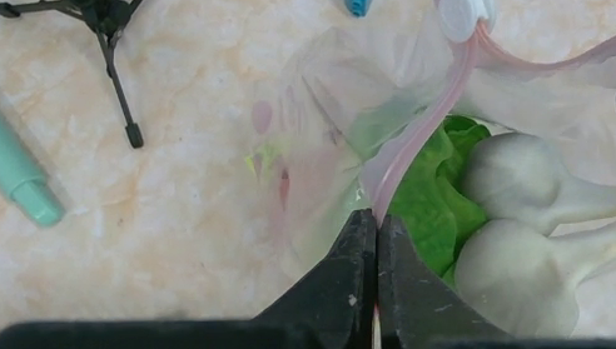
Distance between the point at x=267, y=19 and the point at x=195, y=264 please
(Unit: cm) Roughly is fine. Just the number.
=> 24
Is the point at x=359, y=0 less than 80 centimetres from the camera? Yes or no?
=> Yes.
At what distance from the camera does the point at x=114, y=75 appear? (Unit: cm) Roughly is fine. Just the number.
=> 48
